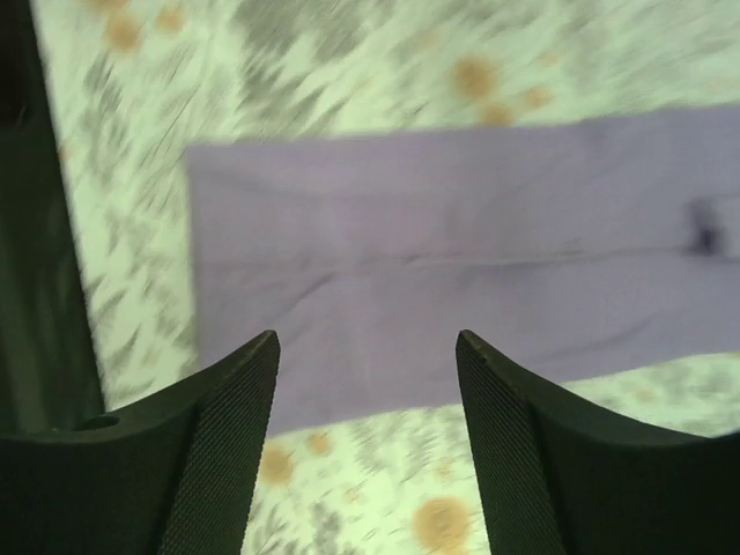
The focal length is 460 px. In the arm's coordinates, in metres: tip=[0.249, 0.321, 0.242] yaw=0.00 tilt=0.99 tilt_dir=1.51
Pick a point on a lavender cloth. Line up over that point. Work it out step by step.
Lavender cloth: pixel (544, 239)
Spot straight below the gripper: (342, 336)
Offset right in the image ≈ 0.166 m
Offset up in the image ≈ 0.081 m
Image right, in the arm's axes = (cos(yaw), sin(yaw)) = (cos(0.00), sin(0.00)) = (1.000, 0.000)
Image up, in the arm's axes = (-sin(yaw), cos(yaw)) = (0.000, 1.000)
Move = offset right * image right + offset up * image up = 0.166 * (1.000, 0.000) + 0.081 * (0.000, 1.000) = (0.166, 0.081) m
Target = tip + move = (0.249, 0.321) + (0.166, 0.081) = (0.415, 0.402) m
Length of the move = sqrt(0.166^2 + 0.081^2) = 0.185 m
Lined up to begin with (within 0.02 m)? 0.185 >= 0.02, so no
